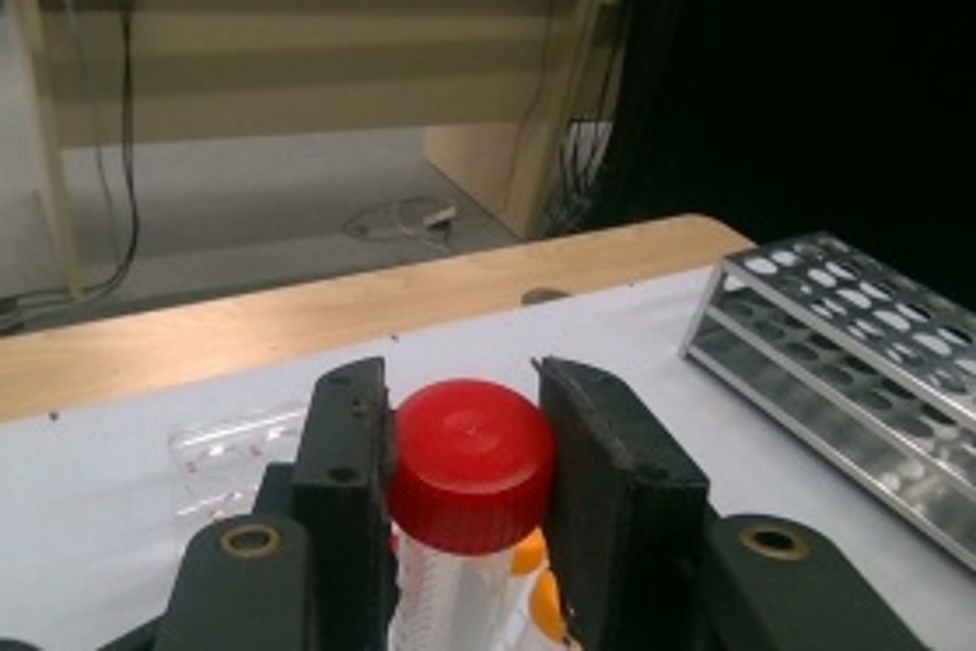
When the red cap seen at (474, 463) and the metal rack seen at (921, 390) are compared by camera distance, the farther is the metal rack.
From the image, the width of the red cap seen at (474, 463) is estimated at 2.0 centimeters.
